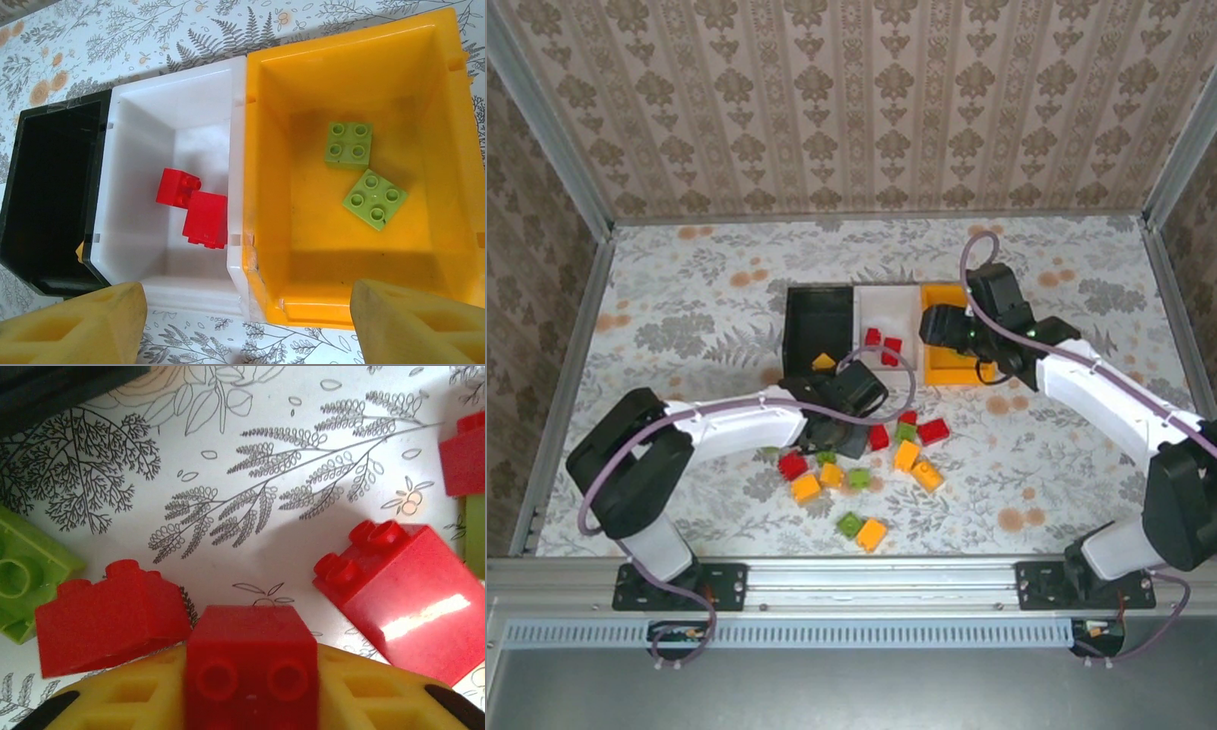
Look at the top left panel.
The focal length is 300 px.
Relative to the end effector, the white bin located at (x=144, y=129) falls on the left.
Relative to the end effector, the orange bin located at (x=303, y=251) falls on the right.
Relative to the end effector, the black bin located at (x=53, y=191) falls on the left.
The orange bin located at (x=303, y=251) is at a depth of 23.1 centimetres.
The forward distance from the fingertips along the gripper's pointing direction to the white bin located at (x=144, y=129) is 19.0 centimetres.
